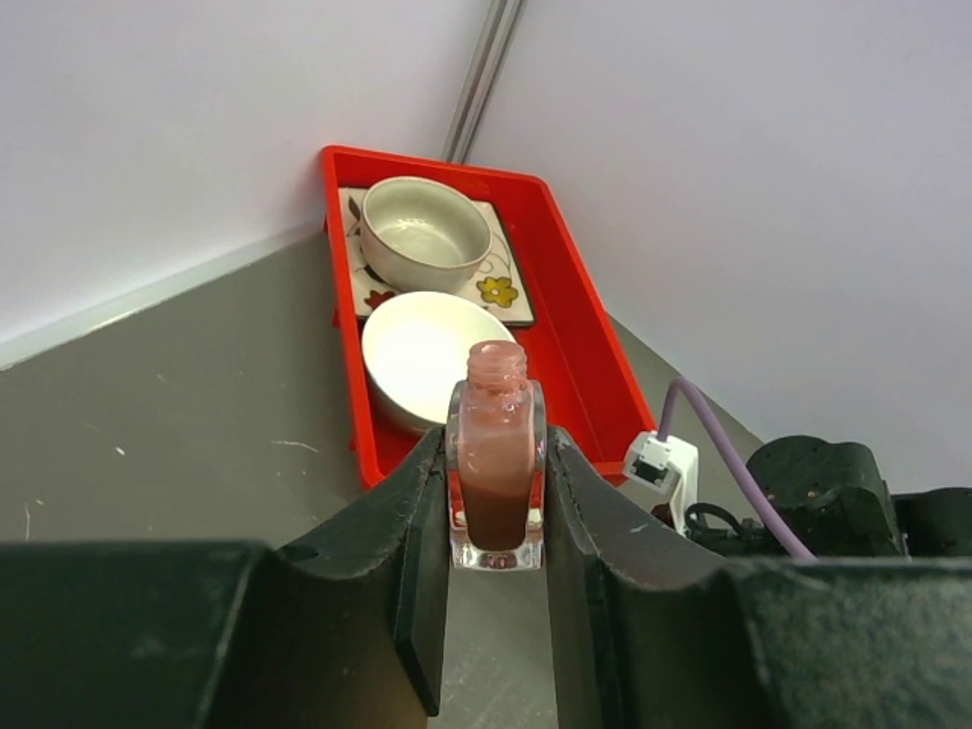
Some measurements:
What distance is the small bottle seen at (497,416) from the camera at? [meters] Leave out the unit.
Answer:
0.118
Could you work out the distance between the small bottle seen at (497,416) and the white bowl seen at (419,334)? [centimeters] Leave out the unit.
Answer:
48.3
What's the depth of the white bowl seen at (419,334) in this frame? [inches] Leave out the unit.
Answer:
23.4
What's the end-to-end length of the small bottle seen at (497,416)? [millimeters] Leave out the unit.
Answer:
48
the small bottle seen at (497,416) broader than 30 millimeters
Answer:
nope
